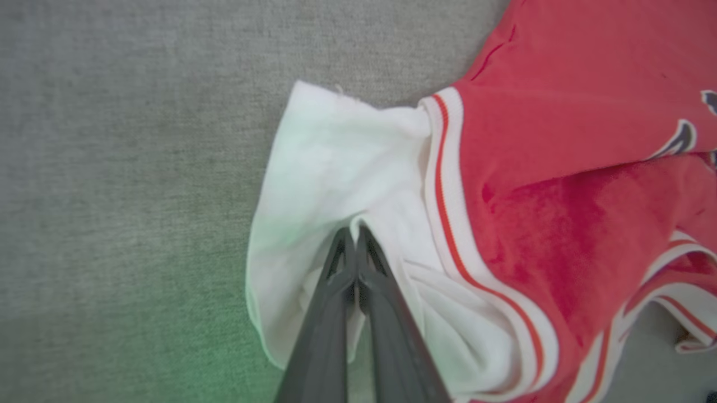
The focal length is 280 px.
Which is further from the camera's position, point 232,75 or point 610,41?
point 610,41

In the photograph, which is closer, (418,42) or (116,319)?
(116,319)

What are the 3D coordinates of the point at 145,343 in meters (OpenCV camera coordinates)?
(-0.070, 0.049, 0.087)

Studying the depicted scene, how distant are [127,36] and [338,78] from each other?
0.262 feet

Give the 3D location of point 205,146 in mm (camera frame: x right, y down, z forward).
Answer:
(-53, -17, 95)

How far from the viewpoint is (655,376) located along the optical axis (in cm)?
12.8

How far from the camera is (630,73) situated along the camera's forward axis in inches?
5.50

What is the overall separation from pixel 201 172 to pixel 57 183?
4.7 centimetres

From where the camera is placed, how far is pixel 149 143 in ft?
0.303

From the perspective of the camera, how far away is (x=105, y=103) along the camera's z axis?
92 millimetres

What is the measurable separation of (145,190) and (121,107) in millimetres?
32

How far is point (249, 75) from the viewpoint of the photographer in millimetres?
101

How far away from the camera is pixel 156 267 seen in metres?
0.089

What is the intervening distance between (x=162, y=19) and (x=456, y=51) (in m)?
0.118

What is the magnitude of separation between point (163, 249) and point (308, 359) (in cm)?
6.7

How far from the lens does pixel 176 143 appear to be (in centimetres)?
9.4

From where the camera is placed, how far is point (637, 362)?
0.128 metres

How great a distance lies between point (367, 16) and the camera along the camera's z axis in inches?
4.44

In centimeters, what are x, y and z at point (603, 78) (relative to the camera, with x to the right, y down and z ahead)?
(12.7, -6.1, 13.5)

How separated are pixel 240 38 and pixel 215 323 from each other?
0.104 metres
